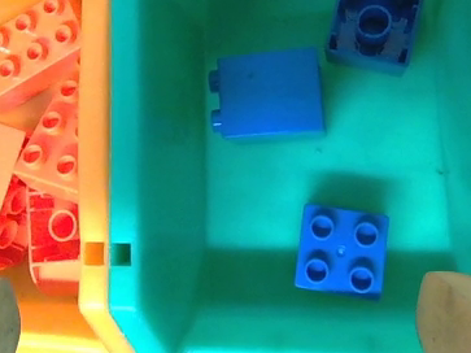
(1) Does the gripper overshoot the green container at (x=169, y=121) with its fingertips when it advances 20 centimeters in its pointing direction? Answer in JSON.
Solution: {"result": true}
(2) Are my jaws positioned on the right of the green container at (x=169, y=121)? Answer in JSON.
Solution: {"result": true}
